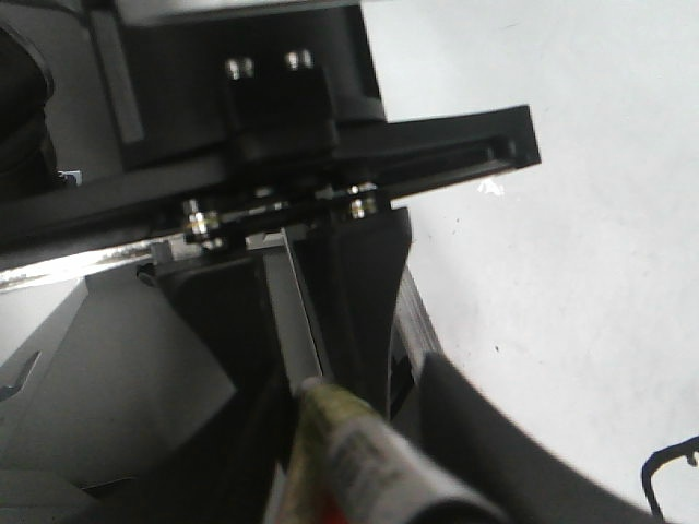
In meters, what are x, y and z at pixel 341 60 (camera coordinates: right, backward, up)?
(-0.003, -0.117, 0.041)

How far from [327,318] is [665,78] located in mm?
255

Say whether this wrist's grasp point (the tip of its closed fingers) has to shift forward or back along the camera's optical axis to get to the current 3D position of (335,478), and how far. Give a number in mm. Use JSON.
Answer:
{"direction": "back", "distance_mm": 34}

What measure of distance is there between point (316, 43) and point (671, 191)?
0.225 m

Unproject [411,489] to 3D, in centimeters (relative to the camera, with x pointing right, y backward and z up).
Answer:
(0.7, -6.9, -3.1)

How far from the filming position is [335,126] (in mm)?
115

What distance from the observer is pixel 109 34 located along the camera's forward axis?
0.361 feet

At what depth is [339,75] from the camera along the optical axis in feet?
0.383

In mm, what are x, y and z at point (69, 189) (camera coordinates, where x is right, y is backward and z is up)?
(-57, -108, 12)

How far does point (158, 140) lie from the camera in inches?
4.28

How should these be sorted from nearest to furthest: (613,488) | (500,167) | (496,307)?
(500,167), (613,488), (496,307)

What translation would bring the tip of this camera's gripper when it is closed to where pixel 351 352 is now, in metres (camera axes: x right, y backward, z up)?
(-0.001, -0.017, 0.006)

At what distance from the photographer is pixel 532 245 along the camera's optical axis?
29.8 cm

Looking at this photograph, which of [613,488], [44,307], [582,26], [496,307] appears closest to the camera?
[613,488]

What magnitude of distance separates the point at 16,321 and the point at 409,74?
356mm

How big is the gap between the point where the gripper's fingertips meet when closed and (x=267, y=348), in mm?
27

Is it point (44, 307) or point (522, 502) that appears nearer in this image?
point (522, 502)

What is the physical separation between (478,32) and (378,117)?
0.941 feet

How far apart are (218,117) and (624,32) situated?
0.292m

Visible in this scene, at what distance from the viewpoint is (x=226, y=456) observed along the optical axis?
76 millimetres

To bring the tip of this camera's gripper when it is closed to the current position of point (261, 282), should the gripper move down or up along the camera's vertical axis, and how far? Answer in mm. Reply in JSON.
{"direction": "up", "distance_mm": 24}

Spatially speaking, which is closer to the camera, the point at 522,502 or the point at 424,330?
the point at 522,502

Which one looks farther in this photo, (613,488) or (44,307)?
(44,307)

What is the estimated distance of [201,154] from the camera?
110mm

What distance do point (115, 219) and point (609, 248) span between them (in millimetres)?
241

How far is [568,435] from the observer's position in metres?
0.257

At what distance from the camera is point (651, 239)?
264 millimetres
